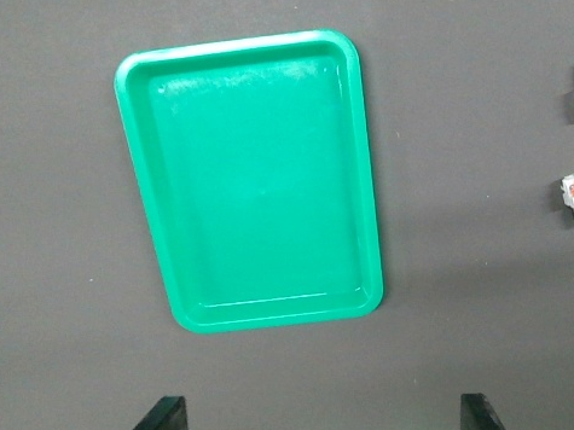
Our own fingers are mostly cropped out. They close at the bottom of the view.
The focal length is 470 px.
### Move the jaws to point at the green tray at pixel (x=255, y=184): how far each way (m)? Roughly is fine. Just the number. Use signs: + is left and up.
+0.11, +0.10

### The green tray — how far ahead of the fingertips along the approach axis (m)? Roughly is fine. Just the number.
0.41

